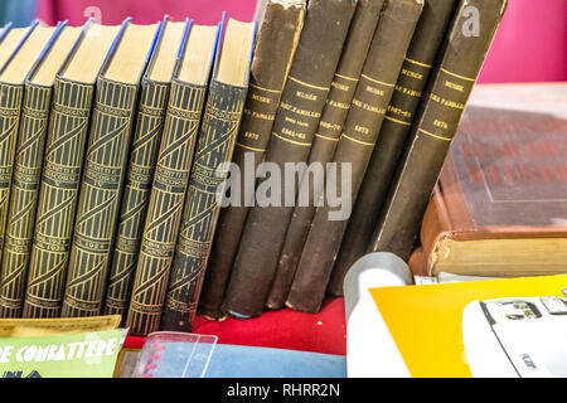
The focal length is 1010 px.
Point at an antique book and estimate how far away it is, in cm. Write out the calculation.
Position in the image: (171, 179)
Endpoints: (139, 333), (202, 25)
Apparent span = sqrt((202 - 139)**2 + (333 - 25)**2) = 314 px
Actual span ~ 23.0 cm
Distance = focal length * actual span / apparent span = 1010 * 23.0 / 314 = 74.0 cm
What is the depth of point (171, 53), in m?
0.754
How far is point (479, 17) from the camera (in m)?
0.708
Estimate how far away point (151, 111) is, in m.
0.718
